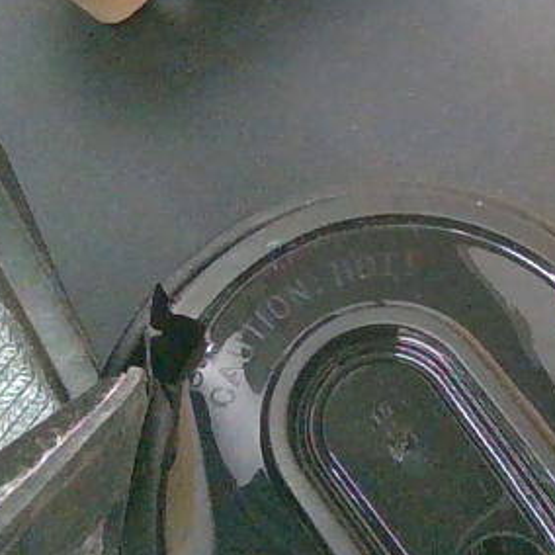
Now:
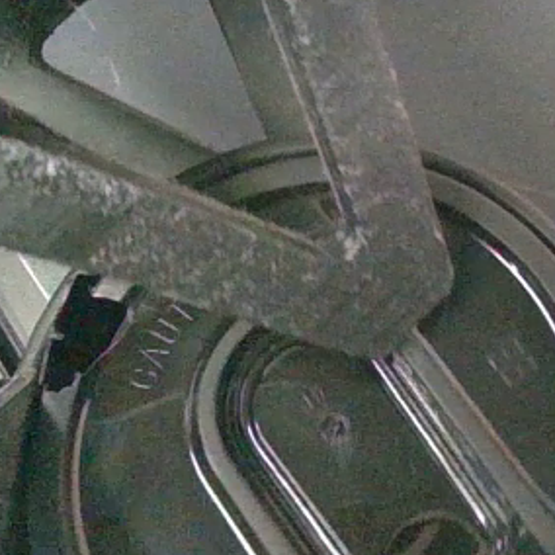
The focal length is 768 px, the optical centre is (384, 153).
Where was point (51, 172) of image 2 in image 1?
moved
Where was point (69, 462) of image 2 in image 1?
moved
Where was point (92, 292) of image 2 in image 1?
on the gripper
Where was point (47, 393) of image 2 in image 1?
on the gripper
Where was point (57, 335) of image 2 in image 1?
on the gripper
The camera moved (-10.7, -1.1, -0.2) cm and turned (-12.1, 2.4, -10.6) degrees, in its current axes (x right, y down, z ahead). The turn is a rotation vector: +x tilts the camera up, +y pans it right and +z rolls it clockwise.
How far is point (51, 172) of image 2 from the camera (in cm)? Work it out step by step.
Same point in image 1: it moved, so can't triangulate
Depth by eye ≈ 7.2 cm
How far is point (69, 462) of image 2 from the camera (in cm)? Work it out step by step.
Same point in image 1: it moved, so can't triangulate
Depth by eye ≈ 9.4 cm
